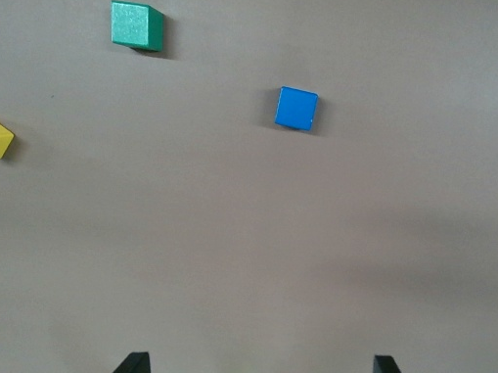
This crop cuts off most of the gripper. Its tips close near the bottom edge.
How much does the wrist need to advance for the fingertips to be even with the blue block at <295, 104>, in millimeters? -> The blue block at <295, 104>: 365 mm.
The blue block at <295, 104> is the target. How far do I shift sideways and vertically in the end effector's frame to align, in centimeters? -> The gripper should go 2.1 cm to the right and 18.1 cm up.
